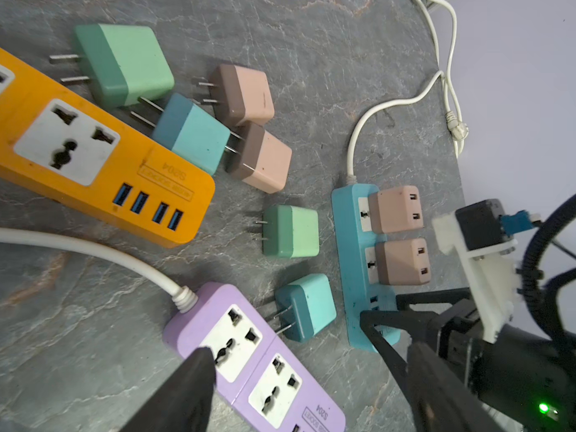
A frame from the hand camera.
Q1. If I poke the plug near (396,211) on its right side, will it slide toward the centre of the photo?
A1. yes

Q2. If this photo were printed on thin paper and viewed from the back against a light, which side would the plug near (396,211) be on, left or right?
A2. left

